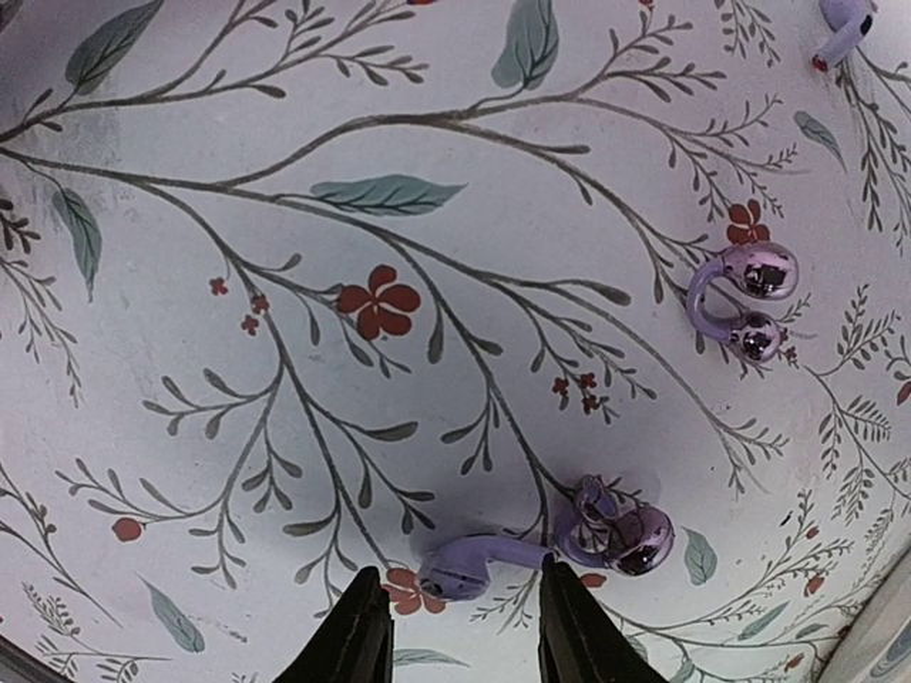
<question>Check the distance from my fingertips to the earbud located at (453, 572).</question>
<answer>roughly 0.7 cm</answer>
